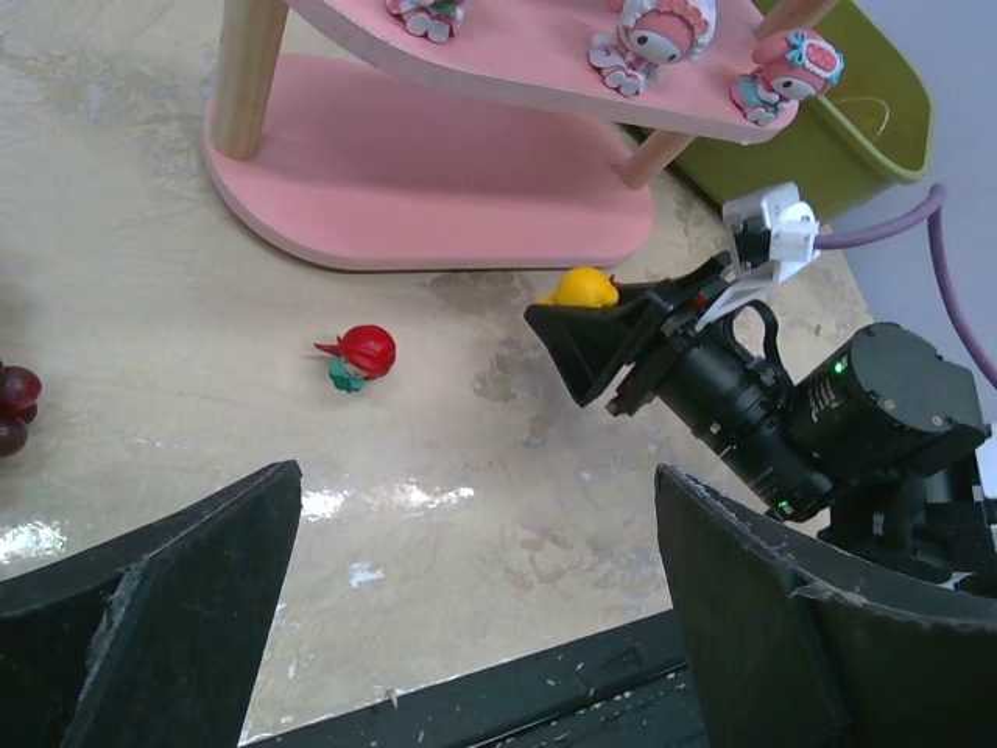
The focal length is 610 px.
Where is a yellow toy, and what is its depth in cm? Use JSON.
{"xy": [583, 287], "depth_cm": 39.7}
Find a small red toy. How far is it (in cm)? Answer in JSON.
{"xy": [362, 351], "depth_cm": 36.2}
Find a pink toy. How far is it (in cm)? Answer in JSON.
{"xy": [801, 66], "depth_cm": 35.1}
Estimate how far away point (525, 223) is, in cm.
49.5
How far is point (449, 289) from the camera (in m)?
0.469
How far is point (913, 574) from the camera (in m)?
0.310
